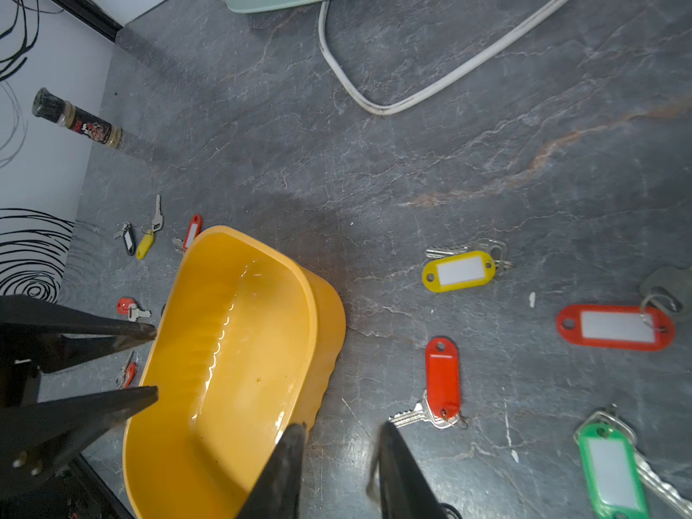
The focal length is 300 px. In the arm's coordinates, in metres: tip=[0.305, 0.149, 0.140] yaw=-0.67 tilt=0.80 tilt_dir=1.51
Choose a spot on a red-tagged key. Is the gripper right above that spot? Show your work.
Red-tagged key: at (441, 352)
Where the gripper would land: (437, 369)
Offset right in the image ≈ 0.003 m
Offset up in the image ≈ 0.011 m
Image right, in the arm's axes = (cos(yaw), sin(yaw)) = (cos(-0.67), sin(-0.67)) = (0.784, -0.621)
Image up, in the arm's axes = (-sin(yaw), cos(yaw)) = (0.621, 0.784)
Move = offset right * image right + offset up * image up = 0.003 * (0.784, -0.621) + 0.011 * (0.621, 0.784) = (0.009, 0.007) m
Goal = tip + move = (0.305, 0.149) + (0.009, 0.007) = (0.314, 0.156) m
Distance to move = sqrt(0.009^2 + 0.007^2) = 0.011 m
Lined up (within 0.02 m)? 0.011 < 0.02, so yes
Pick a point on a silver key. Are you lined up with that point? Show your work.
Silver key: at (678, 290)
Where the gripper would land: (437, 369)
Offset right in the image ≈ 0.124 m
Offset up in the image ≈ 0.048 m
Image right, in the arm's axes = (cos(yaw), sin(yaw)) = (cos(-0.67), sin(-0.67)) = (0.784, -0.621)
Image up, in the arm's axes = (-sin(yaw), cos(yaw)) = (0.621, 0.784)
Move = offset right * image right + offset up * image up = 0.124 * (0.784, -0.621) + 0.048 * (0.621, 0.784) = (0.127, -0.039) m
Goal = tip + move = (0.305, 0.149) + (0.127, -0.039) = (0.432, 0.110) m
Distance to move = sqrt(0.127^2 + (-0.039)^2) = 0.133 m
Lined up (within 0.02 m)? 0.133 >= 0.02, so no
